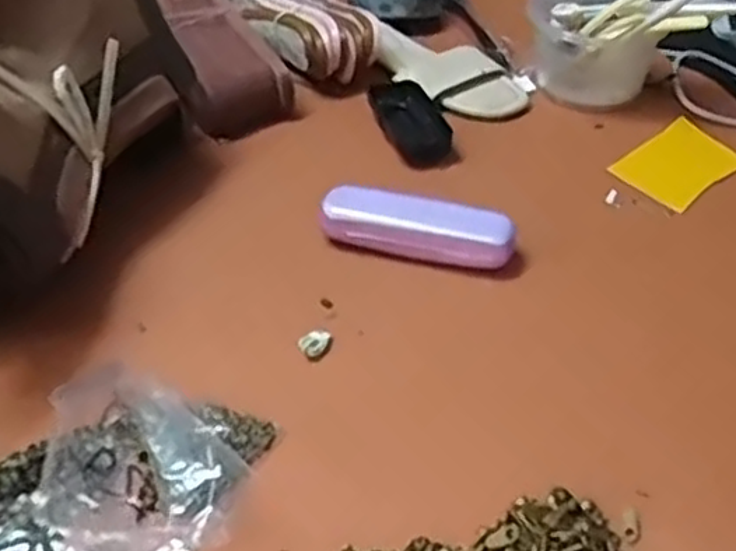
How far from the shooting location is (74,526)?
495 millimetres

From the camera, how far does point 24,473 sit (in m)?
0.522

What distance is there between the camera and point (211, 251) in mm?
674

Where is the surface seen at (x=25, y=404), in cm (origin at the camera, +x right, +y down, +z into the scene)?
(-20.1, 7.5, 56.0)

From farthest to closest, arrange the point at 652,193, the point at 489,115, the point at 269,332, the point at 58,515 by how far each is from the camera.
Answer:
the point at 489,115
the point at 652,193
the point at 269,332
the point at 58,515

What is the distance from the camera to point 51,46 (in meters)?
0.605

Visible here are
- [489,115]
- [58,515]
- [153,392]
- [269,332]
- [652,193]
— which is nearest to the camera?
[58,515]

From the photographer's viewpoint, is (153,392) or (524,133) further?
(524,133)

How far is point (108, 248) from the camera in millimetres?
685

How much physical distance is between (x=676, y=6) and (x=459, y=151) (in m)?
0.216

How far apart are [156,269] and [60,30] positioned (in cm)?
17.7

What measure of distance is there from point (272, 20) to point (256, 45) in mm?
60

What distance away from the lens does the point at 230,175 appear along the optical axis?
2.442 feet

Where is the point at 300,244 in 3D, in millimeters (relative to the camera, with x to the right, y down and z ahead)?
(-51, -25, 682)

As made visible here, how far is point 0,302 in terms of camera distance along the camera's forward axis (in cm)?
57.3

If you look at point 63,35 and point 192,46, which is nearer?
point 63,35

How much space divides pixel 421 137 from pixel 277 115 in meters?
0.131

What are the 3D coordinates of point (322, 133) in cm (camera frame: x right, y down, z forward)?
(-3.9, -12.6, 77.4)

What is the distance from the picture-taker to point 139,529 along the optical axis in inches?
19.41

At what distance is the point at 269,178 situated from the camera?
0.739m

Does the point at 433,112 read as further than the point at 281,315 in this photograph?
Yes

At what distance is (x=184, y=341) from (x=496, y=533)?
24.8cm

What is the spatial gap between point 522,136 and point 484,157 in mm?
52
